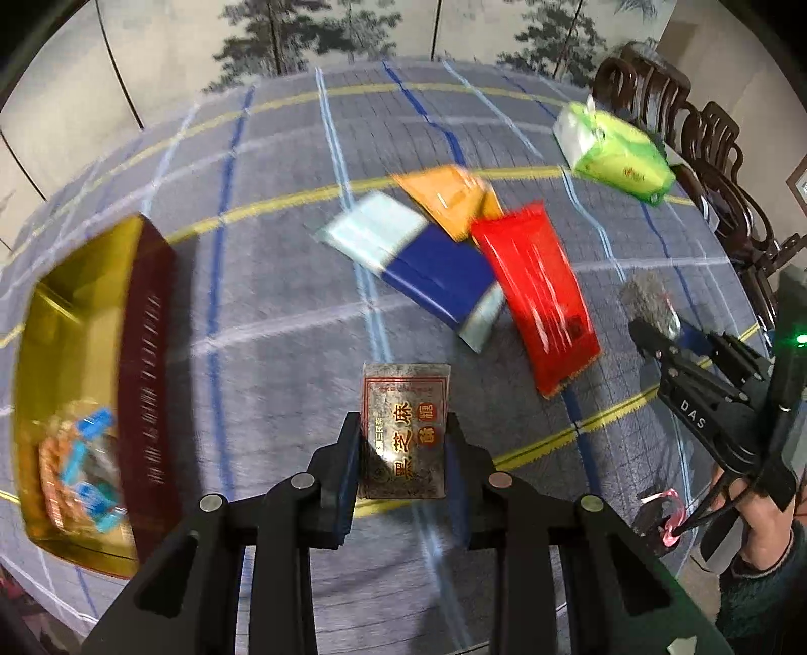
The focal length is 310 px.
<question>Tell me how wide the sesame packet @ (405, 436) is. Measure in cm.</question>
<answer>Maybe 2.9 cm.</answer>
<question>In this image, which is closer: the sesame packet @ (405, 436) or the counter @ (283, 282)?</question>
<answer>The sesame packet, by the look of it.</answer>
<question>Based on this photo, what's the distance between the counter @ (283, 282) and the sesame packet @ (405, 436)? Measure in cm.</question>
<answer>About 13.4 cm.</answer>
